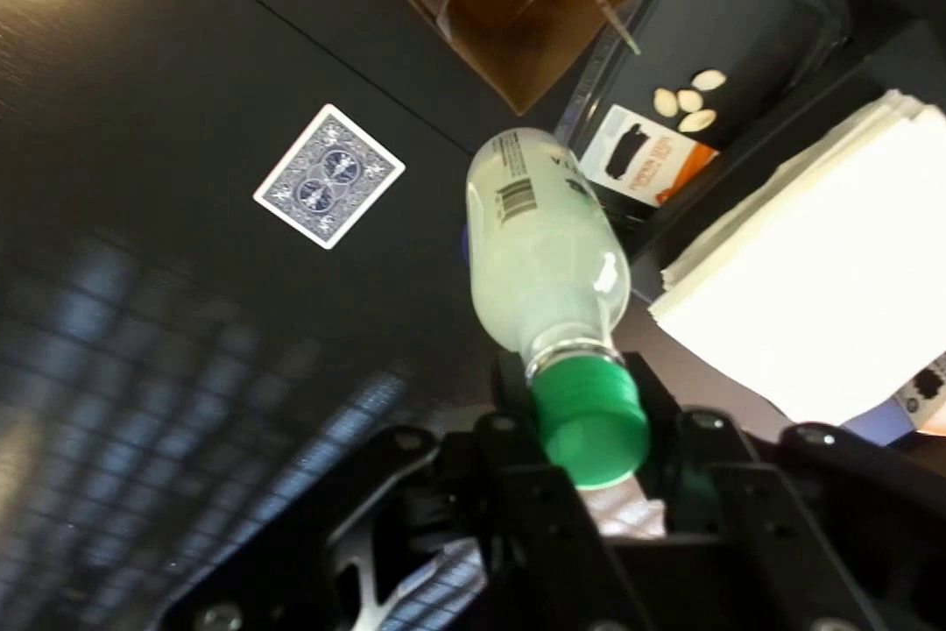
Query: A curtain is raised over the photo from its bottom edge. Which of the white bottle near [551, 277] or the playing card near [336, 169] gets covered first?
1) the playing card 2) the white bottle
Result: 2) the white bottle
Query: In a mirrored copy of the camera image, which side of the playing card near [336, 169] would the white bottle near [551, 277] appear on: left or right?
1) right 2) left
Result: 2) left
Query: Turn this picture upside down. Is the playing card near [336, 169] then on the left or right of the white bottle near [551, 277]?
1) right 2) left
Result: 1) right
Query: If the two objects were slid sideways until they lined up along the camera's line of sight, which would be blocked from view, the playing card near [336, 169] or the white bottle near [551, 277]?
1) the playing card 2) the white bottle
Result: 1) the playing card
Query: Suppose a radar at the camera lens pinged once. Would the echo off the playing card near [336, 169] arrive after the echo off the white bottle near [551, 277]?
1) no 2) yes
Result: 2) yes
